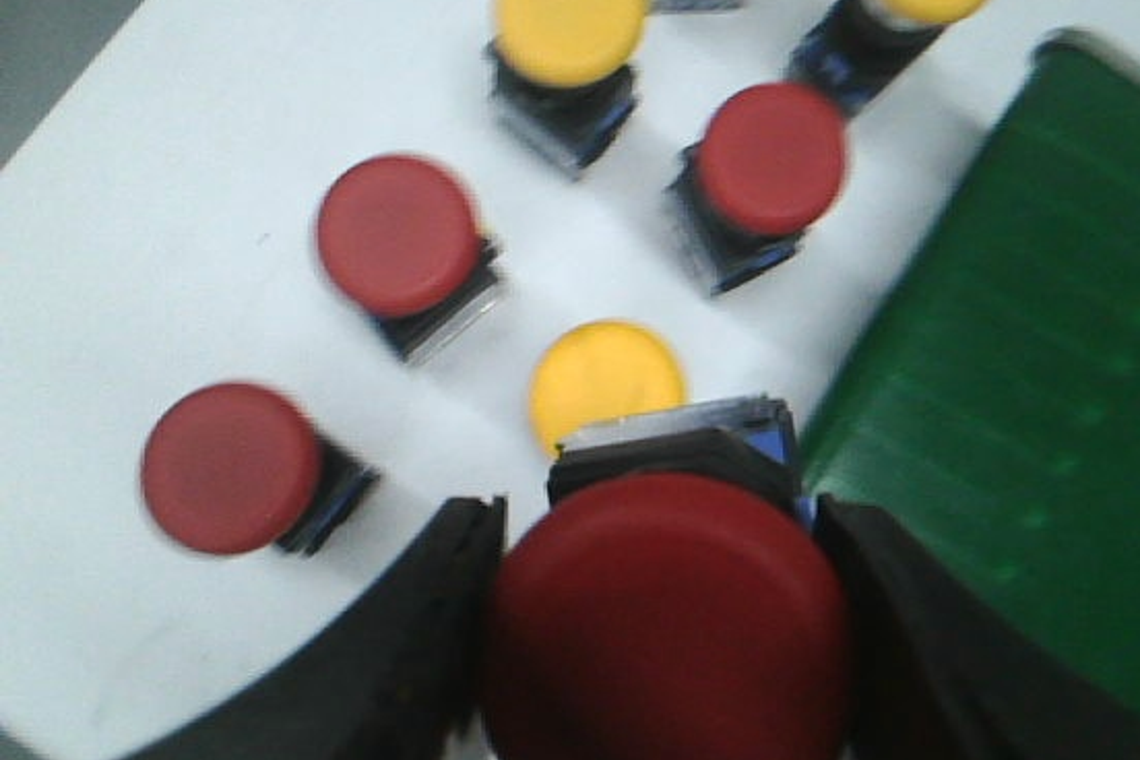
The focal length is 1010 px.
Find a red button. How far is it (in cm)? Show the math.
Pixel: (232, 455)
Edge pixels: (170, 409), (289, 527)
Apparent size = √((289 - 170)² + (527 - 409)²) = 168 px
Actual size ≈ 3.7 cm
Distance = focal length × actual size / apparent size = 1010 × 3.7 / 168 = 22.2 cm
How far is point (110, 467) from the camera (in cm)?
29.7
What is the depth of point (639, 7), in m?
0.26
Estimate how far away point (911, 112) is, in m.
0.34
